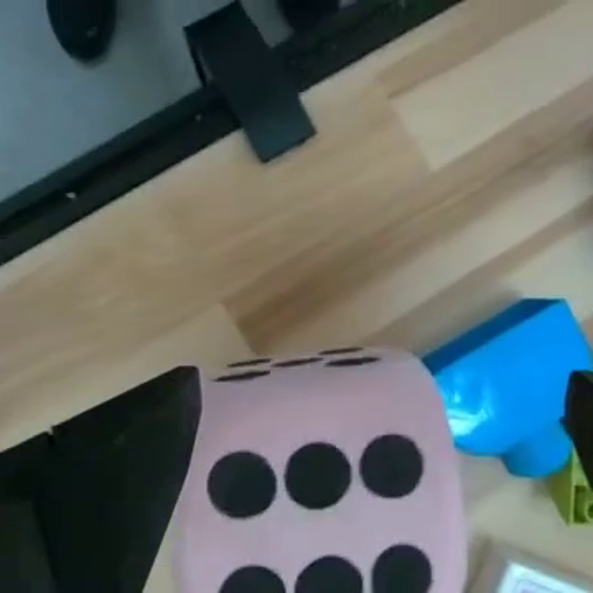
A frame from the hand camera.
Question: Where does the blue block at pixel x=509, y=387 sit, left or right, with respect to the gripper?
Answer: For the blue block at pixel x=509, y=387, it's right.

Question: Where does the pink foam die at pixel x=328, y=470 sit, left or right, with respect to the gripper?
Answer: For the pink foam die at pixel x=328, y=470, it's left.

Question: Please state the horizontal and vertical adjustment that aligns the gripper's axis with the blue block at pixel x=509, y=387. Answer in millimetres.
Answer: To center the blue block at pixel x=509, y=387 on the tool axis, the gripper moves 52 millimetres right and 42 millimetres down.

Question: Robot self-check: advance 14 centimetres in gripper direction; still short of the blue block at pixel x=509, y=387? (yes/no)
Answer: no

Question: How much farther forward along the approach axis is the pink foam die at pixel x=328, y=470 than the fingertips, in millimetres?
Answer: Approx. 16 millimetres.

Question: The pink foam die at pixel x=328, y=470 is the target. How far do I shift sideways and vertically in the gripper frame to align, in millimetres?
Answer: To line the gripper up with the pink foam die at pixel x=328, y=470 in its own frame, it should move 13 millimetres left and 33 millimetres down.

